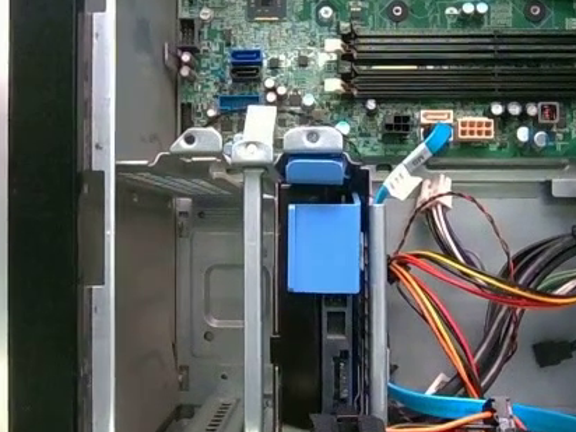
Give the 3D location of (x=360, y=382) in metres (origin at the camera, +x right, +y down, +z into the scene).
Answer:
(0.022, 0.051, 0.169)

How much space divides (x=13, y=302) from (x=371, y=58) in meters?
0.218

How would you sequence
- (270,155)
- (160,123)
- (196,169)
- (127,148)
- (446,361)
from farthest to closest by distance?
(446,361)
(160,123)
(127,148)
(196,169)
(270,155)

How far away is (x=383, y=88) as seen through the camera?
29.7 cm

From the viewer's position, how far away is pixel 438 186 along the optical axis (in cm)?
29.9

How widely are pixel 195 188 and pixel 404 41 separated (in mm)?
139

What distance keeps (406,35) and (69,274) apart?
0.223 m

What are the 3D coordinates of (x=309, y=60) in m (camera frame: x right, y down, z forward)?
(0.012, -0.086, 0.308)

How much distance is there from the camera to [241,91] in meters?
0.308

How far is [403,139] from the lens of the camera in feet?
0.993

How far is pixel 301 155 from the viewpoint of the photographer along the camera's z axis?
6.43 inches

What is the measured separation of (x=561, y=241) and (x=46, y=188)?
22.5 cm

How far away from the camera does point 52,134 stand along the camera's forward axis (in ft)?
0.501

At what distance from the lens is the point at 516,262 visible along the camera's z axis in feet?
0.881

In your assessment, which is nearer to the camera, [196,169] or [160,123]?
[196,169]

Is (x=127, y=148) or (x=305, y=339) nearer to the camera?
(x=305, y=339)

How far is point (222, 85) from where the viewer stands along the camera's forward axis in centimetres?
31.0

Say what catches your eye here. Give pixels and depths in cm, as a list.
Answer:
- disk [337, 368]: 16.5 cm
